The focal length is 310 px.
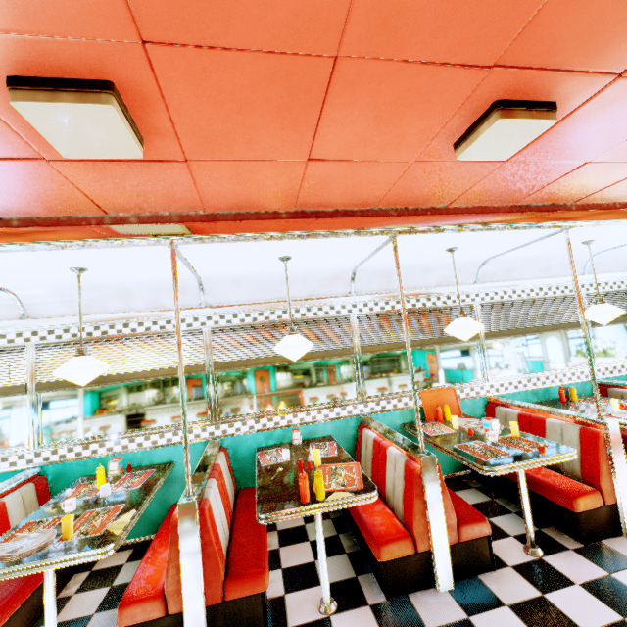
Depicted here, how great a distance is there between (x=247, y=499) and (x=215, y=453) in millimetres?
711

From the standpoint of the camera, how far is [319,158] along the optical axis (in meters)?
1.83

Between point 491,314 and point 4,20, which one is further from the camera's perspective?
point 491,314

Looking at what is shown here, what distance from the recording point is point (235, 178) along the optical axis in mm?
1930

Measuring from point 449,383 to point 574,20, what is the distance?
14.0 ft

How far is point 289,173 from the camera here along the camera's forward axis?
194 centimetres

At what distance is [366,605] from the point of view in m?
2.56

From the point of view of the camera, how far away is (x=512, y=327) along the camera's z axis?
4.89 metres

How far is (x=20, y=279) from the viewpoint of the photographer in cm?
315

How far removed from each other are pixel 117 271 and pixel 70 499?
2.16 metres

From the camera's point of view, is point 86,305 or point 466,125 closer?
point 466,125

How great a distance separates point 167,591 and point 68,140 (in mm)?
2953

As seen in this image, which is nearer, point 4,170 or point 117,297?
point 4,170

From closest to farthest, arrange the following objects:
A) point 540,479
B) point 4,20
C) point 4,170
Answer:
1. point 4,20
2. point 4,170
3. point 540,479

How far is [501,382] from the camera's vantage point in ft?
15.6

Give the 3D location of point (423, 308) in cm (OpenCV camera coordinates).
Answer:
(164, -8, 466)

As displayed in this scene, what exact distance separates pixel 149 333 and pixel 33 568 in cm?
236

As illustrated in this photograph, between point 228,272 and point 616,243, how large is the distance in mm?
5384

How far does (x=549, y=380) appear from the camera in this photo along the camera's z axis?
194 inches

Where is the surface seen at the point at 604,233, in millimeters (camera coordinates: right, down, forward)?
(3546, -971, 3814)

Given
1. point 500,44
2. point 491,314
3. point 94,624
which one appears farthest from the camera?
point 491,314

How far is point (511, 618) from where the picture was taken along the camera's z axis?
7.61 feet

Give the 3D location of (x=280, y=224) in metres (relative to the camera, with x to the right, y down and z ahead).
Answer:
(-0.25, -0.68, 2.41)
